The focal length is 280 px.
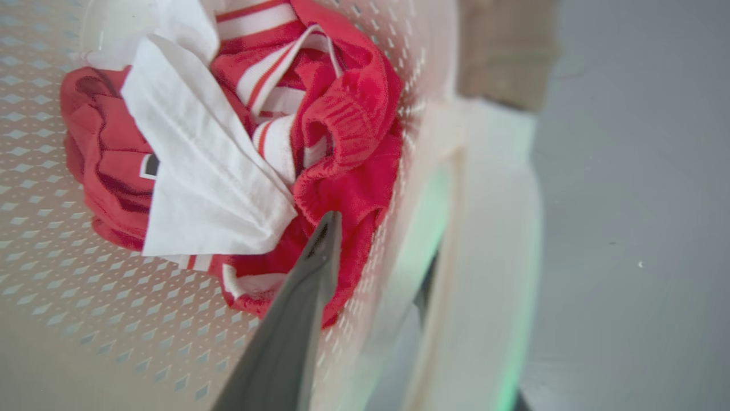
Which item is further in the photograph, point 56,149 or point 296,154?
point 56,149

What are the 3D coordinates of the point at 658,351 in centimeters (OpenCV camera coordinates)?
(22.5, 11.3, 20.1)

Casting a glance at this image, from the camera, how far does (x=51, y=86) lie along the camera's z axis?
21.2cm

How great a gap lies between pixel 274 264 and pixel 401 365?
130mm

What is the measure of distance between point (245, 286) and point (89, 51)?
22.6 centimetres

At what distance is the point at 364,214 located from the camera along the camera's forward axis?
0.573ft

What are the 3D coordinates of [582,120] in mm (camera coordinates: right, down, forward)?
(139, -52, 174)

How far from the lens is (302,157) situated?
171 millimetres

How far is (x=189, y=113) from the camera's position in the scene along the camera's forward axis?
15.8 cm

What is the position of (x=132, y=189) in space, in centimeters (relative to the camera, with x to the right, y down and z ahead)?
(-14.9, -0.8, 17.9)

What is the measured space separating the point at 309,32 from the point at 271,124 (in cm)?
6.1

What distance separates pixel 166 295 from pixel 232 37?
19.1cm

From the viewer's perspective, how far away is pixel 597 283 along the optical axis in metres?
0.199

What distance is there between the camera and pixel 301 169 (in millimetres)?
172

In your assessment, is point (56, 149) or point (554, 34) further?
point (56, 149)

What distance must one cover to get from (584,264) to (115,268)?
355 millimetres

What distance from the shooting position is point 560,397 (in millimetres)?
221

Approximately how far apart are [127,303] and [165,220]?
79mm

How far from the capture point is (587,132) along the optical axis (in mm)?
176

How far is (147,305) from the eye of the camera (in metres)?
0.202
